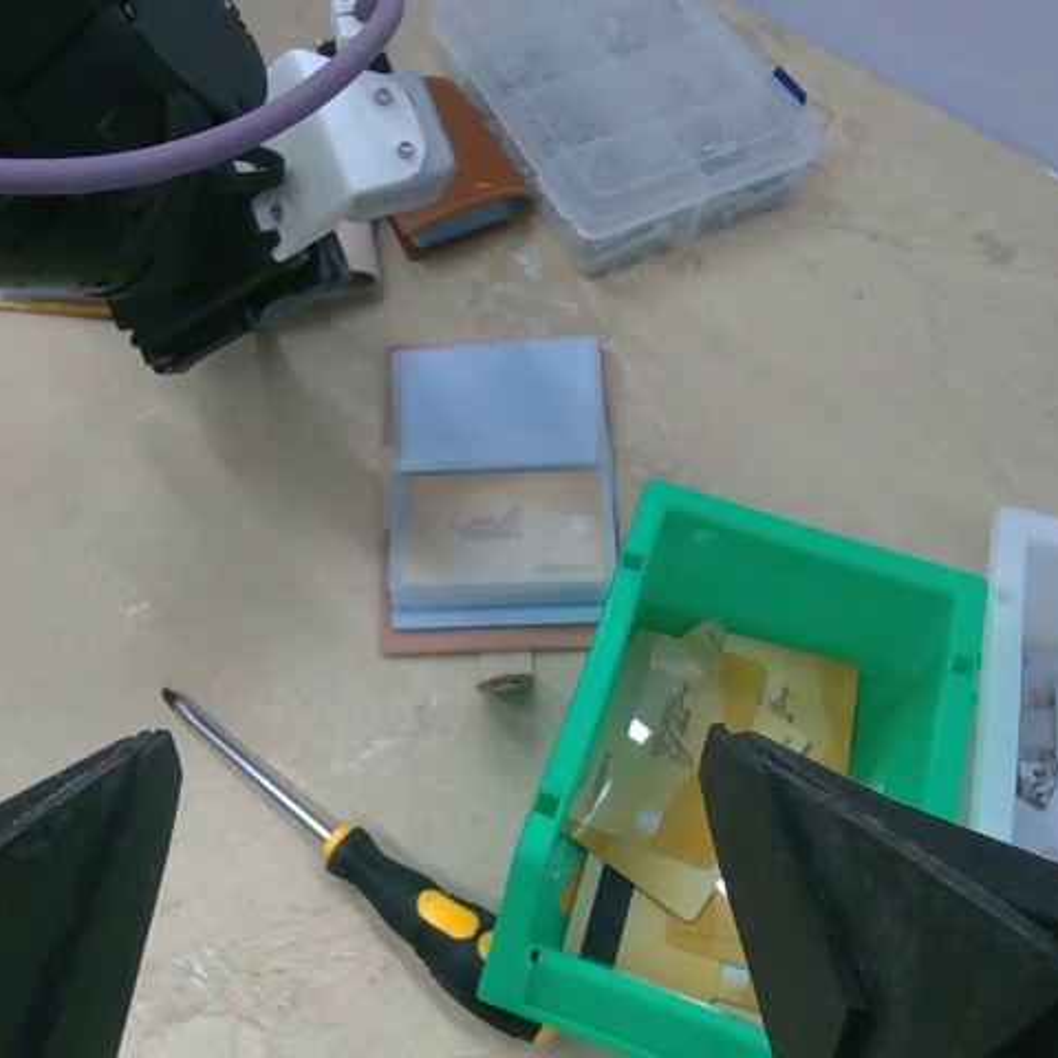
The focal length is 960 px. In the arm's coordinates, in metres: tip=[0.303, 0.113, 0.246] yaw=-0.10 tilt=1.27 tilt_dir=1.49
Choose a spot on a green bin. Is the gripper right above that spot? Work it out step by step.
Green bin: at (810, 589)
Spot straight below the gripper: (481, 887)
Gap right in the picture ~ 0.121 m
Gap up in the picture ~ 0.096 m
Picture right, in the arm's axes = (cos(yaw), sin(yaw)) = (cos(-0.10), sin(-0.10)) = (0.995, -0.100)
Picture up, in the arm's axes = (-sin(yaw), cos(yaw)) = (0.100, 0.995)
Move = gap right * picture right + gap up * picture up = 0.121 * (0.995, -0.100) + 0.096 * (0.100, 0.995) = (0.130, 0.083) m
Target = tip + move = (0.303, 0.113) + (0.130, 0.083) = (0.433, 0.196) m
Distance to move = sqrt(0.130**2 + 0.083**2) = 0.154 m
Lined up (within 0.02 m)? 0.154 >= 0.02, so no
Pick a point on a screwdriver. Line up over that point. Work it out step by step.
Screwdriver: at (446, 924)
Spot straight below the gripper: (481, 887)
Gap right in the picture ~ -0.012 m
Gap up in the picture ~ -0.015 m
Picture right, in the arm's axes = (cos(yaw), sin(yaw)) = (cos(-0.10), sin(-0.10)) = (0.995, -0.100)
Picture up, in the arm's axes = (-sin(yaw), cos(yaw)) = (0.100, 0.995)
Move = gap right * picture right + gap up * picture up = -0.012 * (0.995, -0.100) + (-0.015) * (0.100, 0.995) = (-0.013, -0.014) m
Target = tip + move = (0.303, 0.113) + (-0.013, -0.014) = (0.290, 0.099) m
Distance to move = sqrt((-0.013)**2 + (-0.014)**2) = 0.019 m
Already lined up (within 0.02 m)? 0.019 < 0.02, so yes
